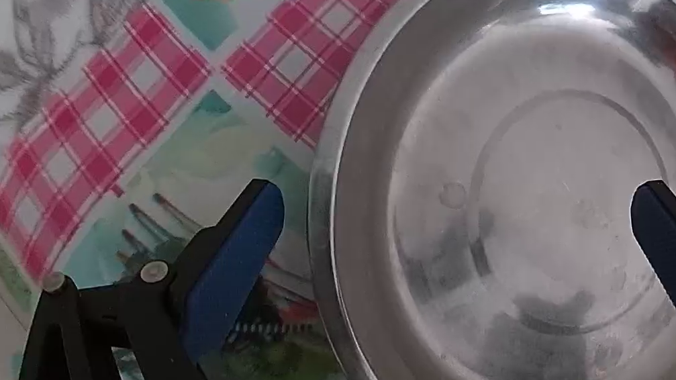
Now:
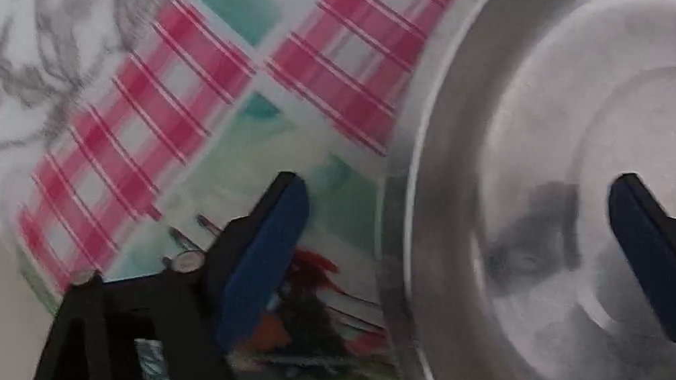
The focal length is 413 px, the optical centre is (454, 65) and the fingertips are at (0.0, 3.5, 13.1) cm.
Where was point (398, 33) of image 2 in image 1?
[332, 48]
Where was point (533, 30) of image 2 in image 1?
[446, 52]
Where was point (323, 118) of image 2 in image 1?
[266, 115]
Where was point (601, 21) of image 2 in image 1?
[509, 47]
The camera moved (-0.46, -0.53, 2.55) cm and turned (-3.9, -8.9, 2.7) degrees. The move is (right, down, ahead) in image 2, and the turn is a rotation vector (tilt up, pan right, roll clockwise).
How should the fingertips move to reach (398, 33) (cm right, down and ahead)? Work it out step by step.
In image 1: (332, 48)
Lens distortion: small
Corrected for the turn = (332, 48) rotated by (3.9, 8.9, -2.7) degrees = (398, 25)
Disparity in y = 25 - 33 = -8 px, too small to triangulate
Estimated depth ≈ 13.7 cm
Right of the camera = (x - centre x) * depth / focal length = (398 - 454) * 13.7 / 413 = -1.9 cm
Down from the camera = (y - centre y) * depth / focal length = (33 - 65) * 13.7 / 413 = -1.1 cm
Offset = (right, down, depth) - fingertips = (-1.9, -1.1, 13.7) - (0.0, 3.5, 13.1) = (-1.9, -4.6, 0.6) cm
Between the fingers? no
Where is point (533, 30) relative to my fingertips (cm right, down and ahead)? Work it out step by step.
In image 1: (446, 52)
Lens distortion: small
Corrected for the turn = (446, 52) rotated by (3.9, 8.9, -2.7) degrees = (509, 22)
Disparity in x = 509 - 533 = -24 px
Pixels from centre = 509 - 454 = 55 px
Depth = (focal length * move right - pixels from centre * move ahead) / disparity = (413 * (-0.46) - 55 * 2.55) / (-24) = (-189.98 - 140.25) / (-24) = -330.23 / (-24) = 13.8 cm
Right of the camera = (x - centre x) * depth / focal length = (533 - 454) * 13.8 / 413 = 2.6 cm
Down from the camera = (y - centre y) * depth / focal length = (30 - 65) * 13.8 / 413 = -1.2 cm
Offset = (right, down, depth) - fingertips = (2.6, -1.2, 13.8) - (0.0, 3.5, 13.1) = (2.6, -4.7, 0.7) cm
Between the fingers? no
